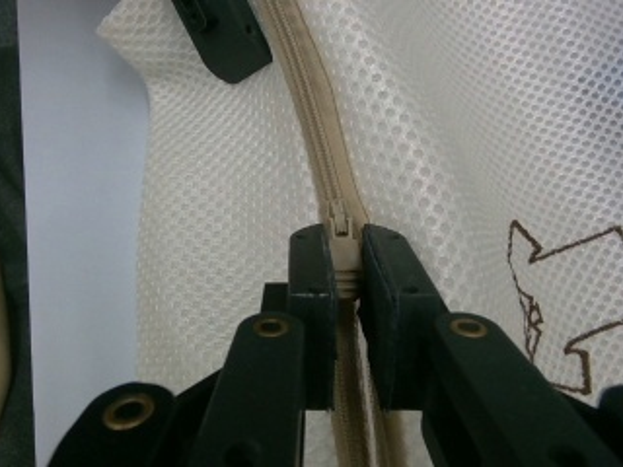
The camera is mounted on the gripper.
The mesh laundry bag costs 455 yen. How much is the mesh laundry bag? 455 yen
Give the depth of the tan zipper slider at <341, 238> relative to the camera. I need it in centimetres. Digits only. 10.1
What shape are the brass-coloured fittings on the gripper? They are round, like small rings.
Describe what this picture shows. A black gripper is holding the pull of a beige zipper on a white mesh fabric with a brown outline design on the right.
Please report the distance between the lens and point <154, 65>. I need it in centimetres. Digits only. 17.5
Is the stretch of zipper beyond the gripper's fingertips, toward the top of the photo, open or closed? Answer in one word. Closed
